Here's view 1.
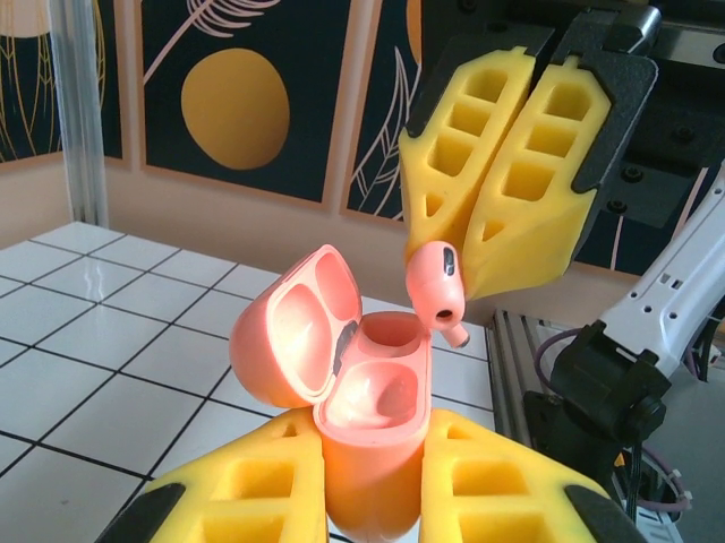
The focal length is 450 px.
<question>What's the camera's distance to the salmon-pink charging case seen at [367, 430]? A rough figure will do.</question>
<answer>About 8cm.</answer>
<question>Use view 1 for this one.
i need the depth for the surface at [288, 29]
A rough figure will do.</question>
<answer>That's 63cm.</answer>
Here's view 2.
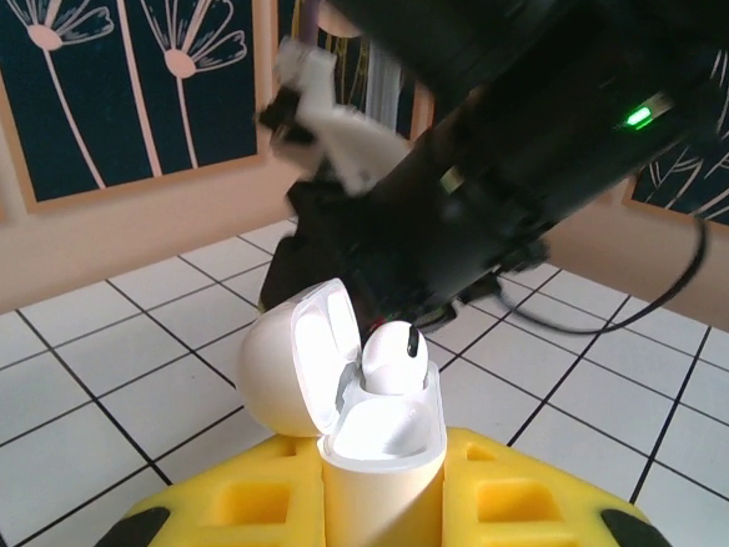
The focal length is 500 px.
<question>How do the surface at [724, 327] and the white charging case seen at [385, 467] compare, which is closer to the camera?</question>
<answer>The white charging case seen at [385, 467] is nearer.</answer>
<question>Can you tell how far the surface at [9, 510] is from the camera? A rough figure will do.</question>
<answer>It's roughly 35cm from the lens.</answer>
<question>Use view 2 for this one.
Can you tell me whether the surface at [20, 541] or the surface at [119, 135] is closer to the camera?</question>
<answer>The surface at [20, 541] sits closer.</answer>
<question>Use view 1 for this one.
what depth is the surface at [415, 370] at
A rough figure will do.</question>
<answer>Maybe 9cm.</answer>
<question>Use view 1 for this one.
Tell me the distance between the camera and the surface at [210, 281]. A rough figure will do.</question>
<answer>About 66cm from the camera.</answer>
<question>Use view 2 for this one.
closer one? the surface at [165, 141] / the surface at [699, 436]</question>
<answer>The surface at [699, 436] is nearer the lens.</answer>
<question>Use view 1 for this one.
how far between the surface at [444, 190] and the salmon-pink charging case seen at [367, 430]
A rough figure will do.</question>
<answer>The distance is about 7cm.</answer>
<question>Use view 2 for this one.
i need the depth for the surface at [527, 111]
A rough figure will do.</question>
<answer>Around 15cm.</answer>
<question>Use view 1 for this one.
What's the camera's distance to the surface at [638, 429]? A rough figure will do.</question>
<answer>Roughly 36cm from the viewpoint.</answer>
